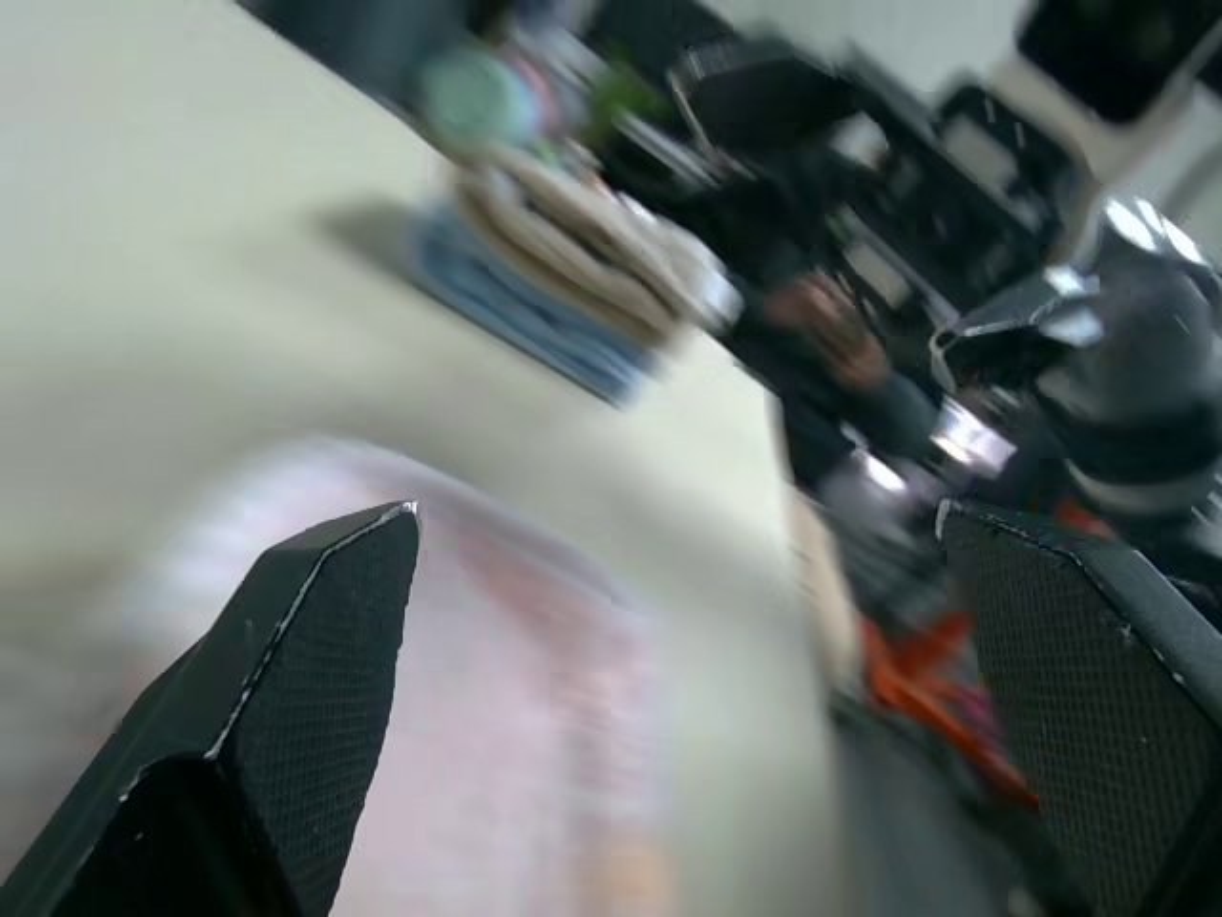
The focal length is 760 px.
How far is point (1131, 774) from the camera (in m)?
0.065
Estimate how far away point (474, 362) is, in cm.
38.8
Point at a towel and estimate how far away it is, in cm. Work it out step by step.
Position in the image: (451, 266)
Endpoints: (413, 230), (635, 392)
Span in pixels = sqrt((635 - 413)^2 + (392 - 230)^2) = 275 px
Real span ≈ 15.5 cm
Depth = focal length * real span / span in pixels = 760 * 15.5 / 275 = 42.8 cm
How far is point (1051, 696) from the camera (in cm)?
7.6
